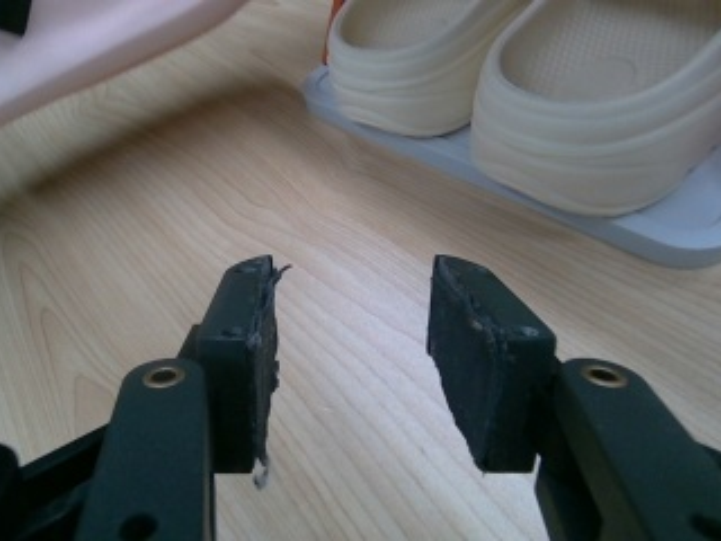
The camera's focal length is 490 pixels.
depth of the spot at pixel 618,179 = 19 cm
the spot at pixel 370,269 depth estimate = 23 cm
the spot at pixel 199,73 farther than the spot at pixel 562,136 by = 19 cm
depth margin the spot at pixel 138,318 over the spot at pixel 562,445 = 17 cm
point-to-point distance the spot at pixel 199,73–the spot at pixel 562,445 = 38 cm
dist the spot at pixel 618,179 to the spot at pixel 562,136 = 3 cm
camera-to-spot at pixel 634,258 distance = 21 cm
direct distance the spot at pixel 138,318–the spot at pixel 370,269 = 12 cm
